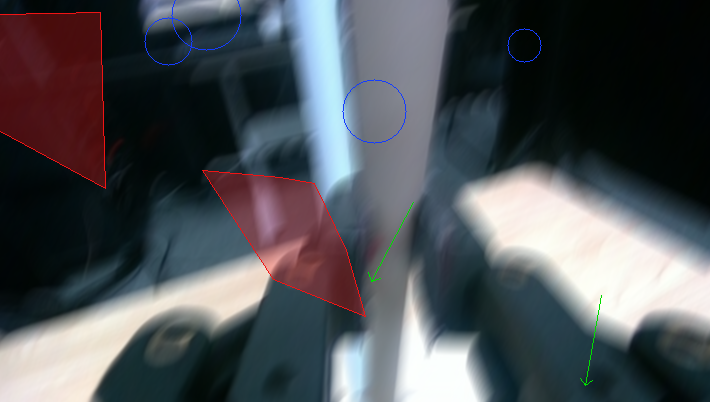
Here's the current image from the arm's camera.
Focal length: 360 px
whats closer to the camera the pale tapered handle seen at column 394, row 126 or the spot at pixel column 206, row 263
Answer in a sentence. Between the pale tapered handle seen at column 394, row 126 and the spot at pixel column 206, row 263, the one more in the foreground is the pale tapered handle seen at column 394, row 126.
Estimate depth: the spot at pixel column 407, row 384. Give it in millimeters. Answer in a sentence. The distance between the camera and the spot at pixel column 407, row 384 comes out to 326 millimeters.
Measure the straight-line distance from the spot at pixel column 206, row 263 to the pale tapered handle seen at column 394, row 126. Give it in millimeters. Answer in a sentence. The vector from the spot at pixel column 206, row 263 to the pale tapered handle seen at column 394, row 126 has a length of 1531 millimeters.
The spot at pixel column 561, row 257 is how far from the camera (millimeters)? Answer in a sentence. From where the picture was taken, the spot at pixel column 561, row 257 is about 446 millimeters away.
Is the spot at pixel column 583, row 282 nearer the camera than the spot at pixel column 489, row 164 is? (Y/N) Y
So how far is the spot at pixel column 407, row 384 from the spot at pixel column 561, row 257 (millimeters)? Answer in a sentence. The direct distance between the spot at pixel column 407, row 384 and the spot at pixel column 561, row 257 works out to 258 millimeters.
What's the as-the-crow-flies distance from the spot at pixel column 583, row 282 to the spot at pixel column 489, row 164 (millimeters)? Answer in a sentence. The distance of the spot at pixel column 583, row 282 from the spot at pixel column 489, row 164 is about 1577 millimeters.
